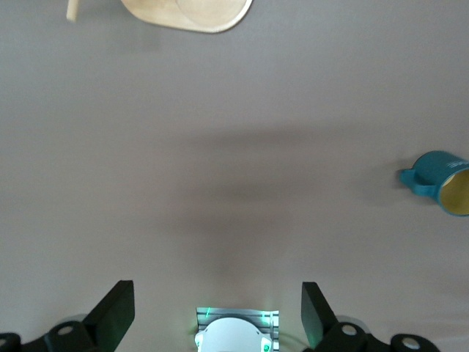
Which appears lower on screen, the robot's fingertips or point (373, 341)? In the photo, point (373, 341) appears lower than the robot's fingertips.
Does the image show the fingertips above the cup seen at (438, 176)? No.
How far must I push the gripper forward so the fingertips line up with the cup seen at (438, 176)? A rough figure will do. 26 centimeters forward.
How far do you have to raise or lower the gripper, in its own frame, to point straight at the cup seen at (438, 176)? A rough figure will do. A correction of 4 centimeters up.
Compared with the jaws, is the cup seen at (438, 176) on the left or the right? Going by the photo, right.
